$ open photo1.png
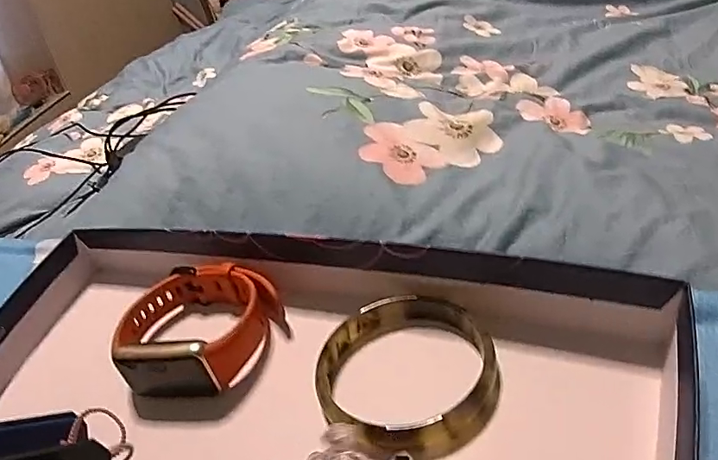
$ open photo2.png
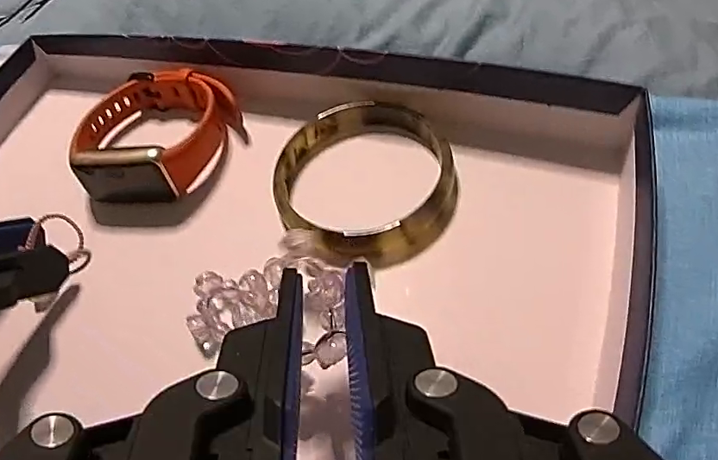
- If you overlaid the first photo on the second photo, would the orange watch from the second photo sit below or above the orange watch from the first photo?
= above
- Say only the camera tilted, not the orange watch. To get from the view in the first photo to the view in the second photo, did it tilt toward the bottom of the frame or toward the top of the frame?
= toward the bottom of the frame
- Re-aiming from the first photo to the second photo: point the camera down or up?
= down
